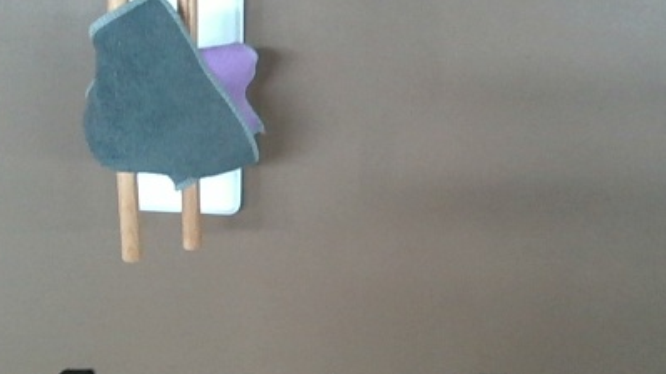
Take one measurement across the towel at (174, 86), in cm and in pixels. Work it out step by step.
Physical size ≈ 10.9 cm
Endpoints: (168, 175), (180, 20)
Size in pixels = √((180 - 168)² + (175 - 20)²) = 155 px
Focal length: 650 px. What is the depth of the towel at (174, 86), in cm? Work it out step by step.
Distance = focal length × physical size / size in pixels = 650 × 10.9 / 155 = 45.7 cm
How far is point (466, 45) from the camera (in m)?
0.56
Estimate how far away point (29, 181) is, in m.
0.60
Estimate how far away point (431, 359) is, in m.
0.63
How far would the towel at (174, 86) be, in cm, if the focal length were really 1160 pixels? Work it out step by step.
Distance = focal length × physical size / size in pixels = 1160 × 10.9 / 155 = 81.6 cm
